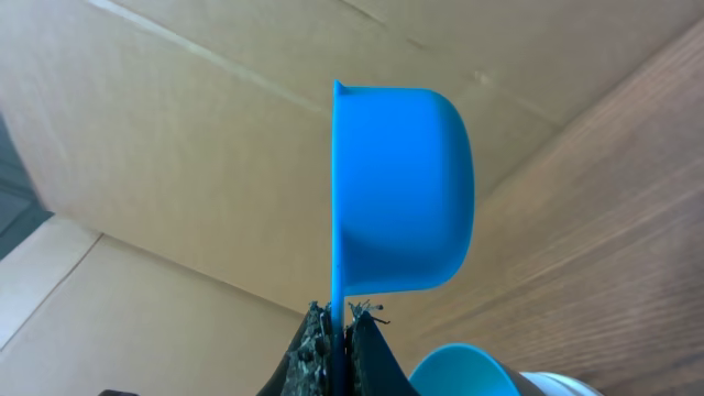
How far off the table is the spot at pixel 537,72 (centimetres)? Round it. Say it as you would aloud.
seven centimetres

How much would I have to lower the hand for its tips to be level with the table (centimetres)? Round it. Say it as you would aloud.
twenty-three centimetres

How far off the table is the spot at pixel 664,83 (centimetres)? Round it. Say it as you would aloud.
zero centimetres

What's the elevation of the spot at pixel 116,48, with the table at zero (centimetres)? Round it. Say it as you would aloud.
fifty-one centimetres

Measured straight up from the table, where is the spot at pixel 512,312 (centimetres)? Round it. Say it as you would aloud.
zero centimetres

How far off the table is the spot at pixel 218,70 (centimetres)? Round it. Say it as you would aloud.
thirty-eight centimetres

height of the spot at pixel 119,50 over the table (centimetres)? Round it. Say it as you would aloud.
fifty-one centimetres

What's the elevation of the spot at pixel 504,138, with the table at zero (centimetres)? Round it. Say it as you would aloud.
four centimetres

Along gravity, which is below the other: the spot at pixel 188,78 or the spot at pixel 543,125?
the spot at pixel 543,125

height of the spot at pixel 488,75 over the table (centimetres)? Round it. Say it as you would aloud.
eleven centimetres

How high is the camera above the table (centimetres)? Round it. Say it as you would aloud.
twenty-six centimetres

